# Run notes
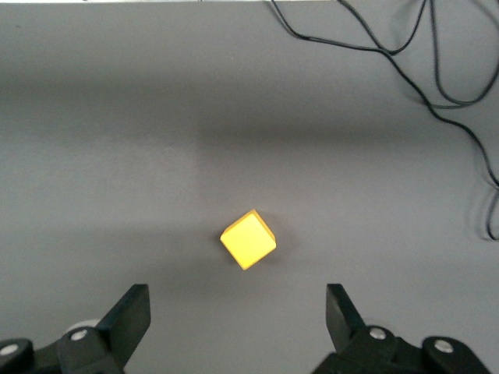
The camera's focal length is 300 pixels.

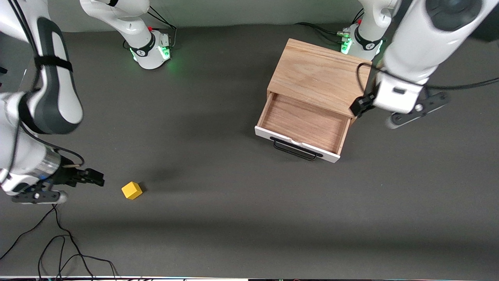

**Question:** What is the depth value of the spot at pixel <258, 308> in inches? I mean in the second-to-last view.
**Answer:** 17 inches

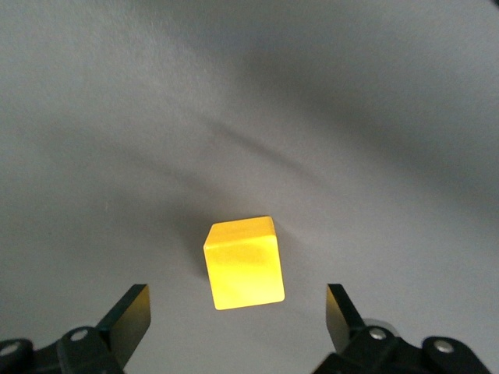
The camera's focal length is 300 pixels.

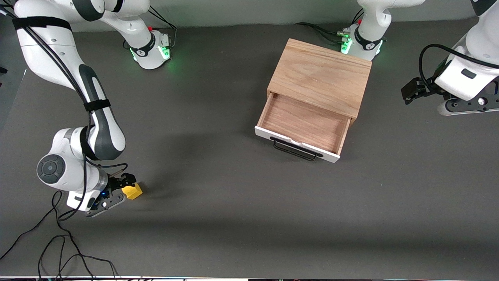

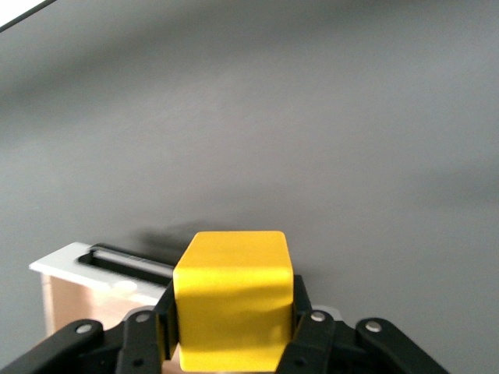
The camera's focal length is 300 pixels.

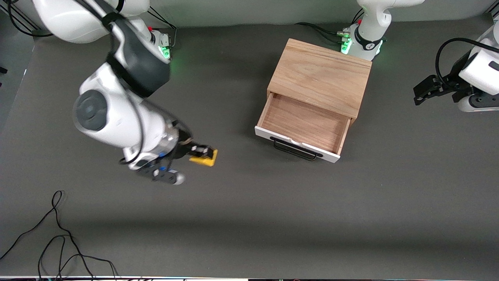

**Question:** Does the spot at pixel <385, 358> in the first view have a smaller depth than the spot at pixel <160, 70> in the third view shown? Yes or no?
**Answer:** Yes

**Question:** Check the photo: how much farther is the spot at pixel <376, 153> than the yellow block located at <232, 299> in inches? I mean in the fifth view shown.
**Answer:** 12 inches

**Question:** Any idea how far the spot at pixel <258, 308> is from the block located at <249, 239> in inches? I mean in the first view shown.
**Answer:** 5 inches

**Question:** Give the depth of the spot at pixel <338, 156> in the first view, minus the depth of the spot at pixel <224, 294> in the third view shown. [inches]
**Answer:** 8 inches

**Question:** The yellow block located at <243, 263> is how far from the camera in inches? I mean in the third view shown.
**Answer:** 8 inches

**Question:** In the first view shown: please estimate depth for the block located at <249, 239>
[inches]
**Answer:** 14 inches

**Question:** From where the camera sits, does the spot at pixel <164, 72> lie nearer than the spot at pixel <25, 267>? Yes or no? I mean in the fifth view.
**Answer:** Yes

